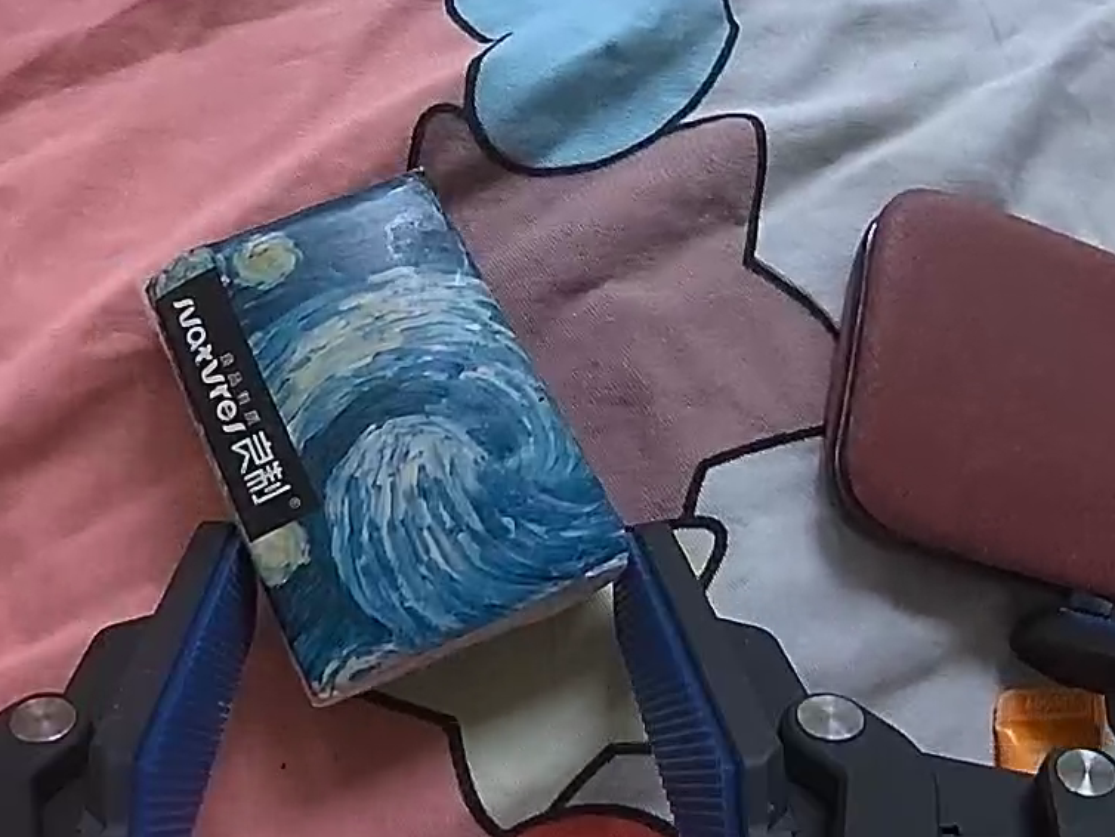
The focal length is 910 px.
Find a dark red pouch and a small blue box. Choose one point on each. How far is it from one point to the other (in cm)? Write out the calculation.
Dark red pouch: at (1061, 413), depth ≈ 11.9 cm
Small blue box: at (411, 493), depth ≈ 11.0 cm
Gap in the image plane ≈ 10.3 cm
Depth gap = 11.9 − 11.0 = 0.9 cm
Distance = √(gap in the image plane² + depth gap²) = √(10.3² + 0.9²) = 10.3 cm
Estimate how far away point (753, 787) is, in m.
0.070
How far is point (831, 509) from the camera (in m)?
0.128
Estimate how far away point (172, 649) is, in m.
0.088
